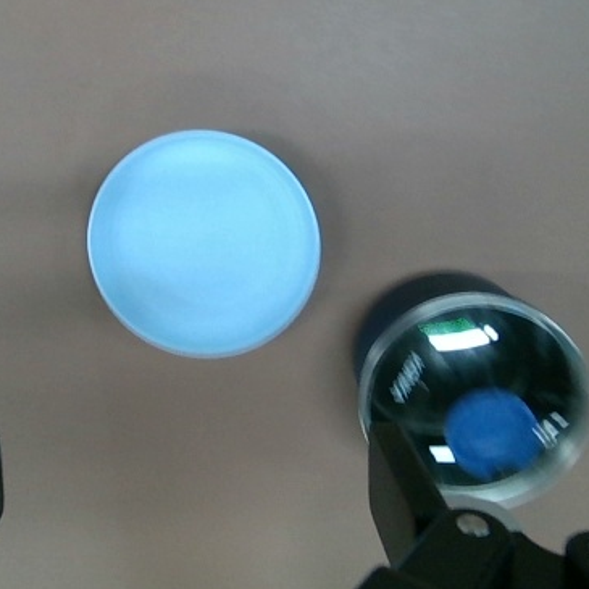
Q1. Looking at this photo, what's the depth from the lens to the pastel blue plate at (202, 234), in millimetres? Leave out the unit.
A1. 548

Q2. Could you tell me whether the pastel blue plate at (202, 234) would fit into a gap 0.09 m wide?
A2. no

